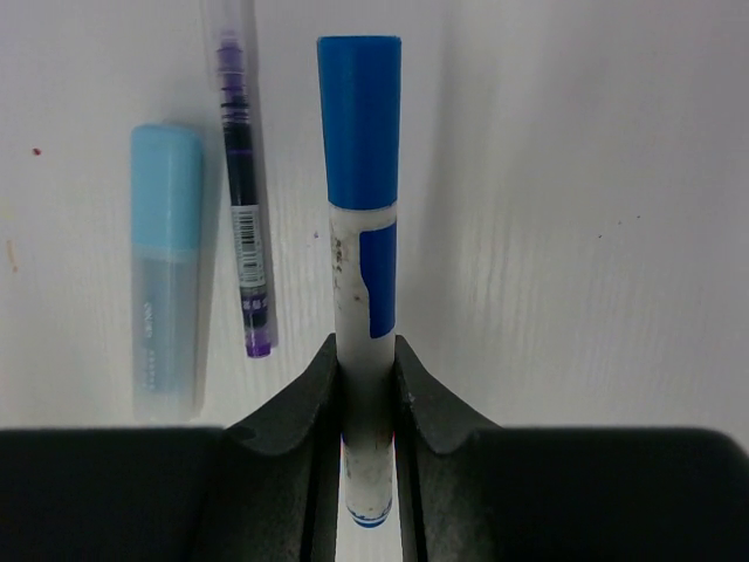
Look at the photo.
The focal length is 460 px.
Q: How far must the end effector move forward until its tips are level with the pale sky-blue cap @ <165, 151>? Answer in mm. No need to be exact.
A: 51
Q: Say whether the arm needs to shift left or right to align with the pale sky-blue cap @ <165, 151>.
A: left
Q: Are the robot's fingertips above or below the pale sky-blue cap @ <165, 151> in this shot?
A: below
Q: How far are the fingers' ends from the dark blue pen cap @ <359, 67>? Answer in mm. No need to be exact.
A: 91
